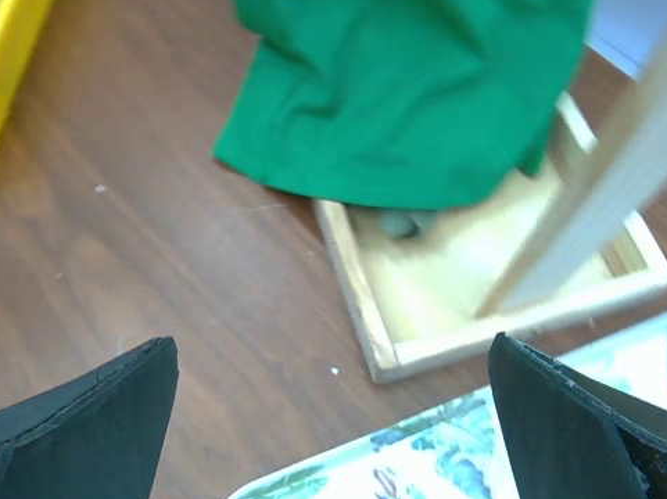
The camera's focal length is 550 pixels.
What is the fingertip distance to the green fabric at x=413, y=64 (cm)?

Approx. 34 cm.

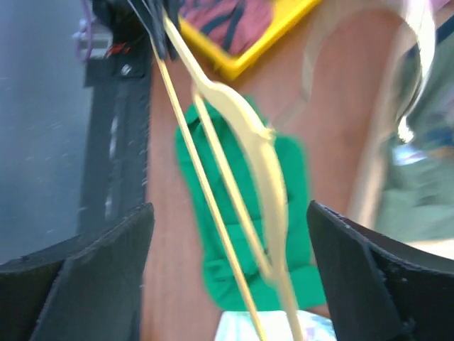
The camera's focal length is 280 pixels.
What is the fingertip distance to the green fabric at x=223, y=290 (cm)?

Approx. 32 cm.

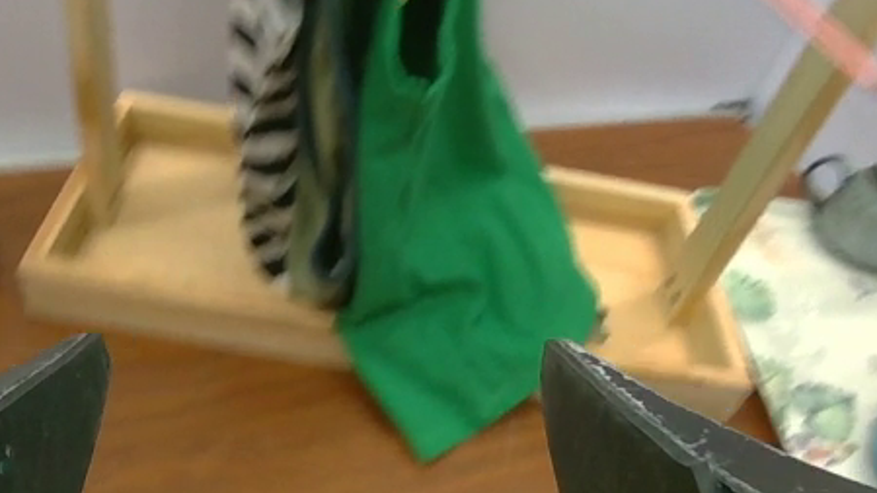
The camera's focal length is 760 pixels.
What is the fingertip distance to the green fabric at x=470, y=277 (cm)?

Approx. 43 cm.

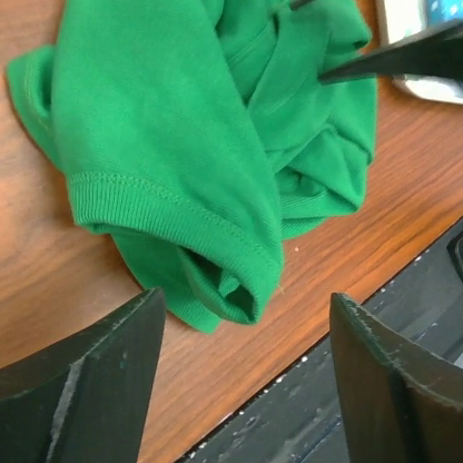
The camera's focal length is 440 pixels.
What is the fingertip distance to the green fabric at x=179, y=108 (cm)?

Approx. 11 cm.

